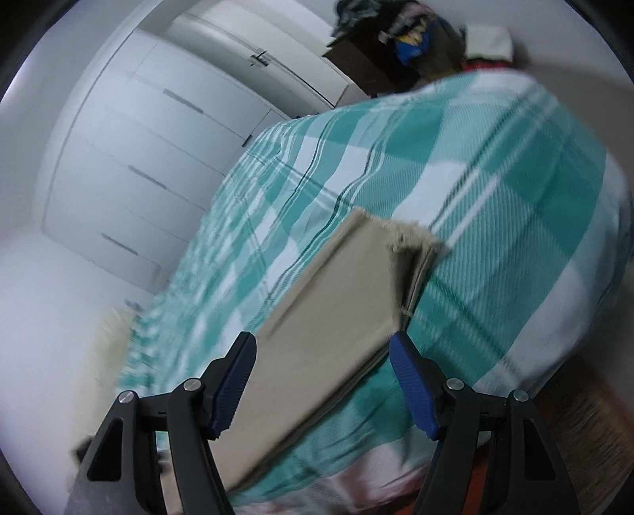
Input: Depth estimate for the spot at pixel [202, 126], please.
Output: 1.732 m.
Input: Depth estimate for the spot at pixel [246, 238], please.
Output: 0.581 m.
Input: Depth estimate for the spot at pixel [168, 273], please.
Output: 2.295 m.
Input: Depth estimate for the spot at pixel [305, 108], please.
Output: 2.039 m.
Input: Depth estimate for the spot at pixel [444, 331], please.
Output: 0.128 m.
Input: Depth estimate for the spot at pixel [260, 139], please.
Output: 1.258 m.
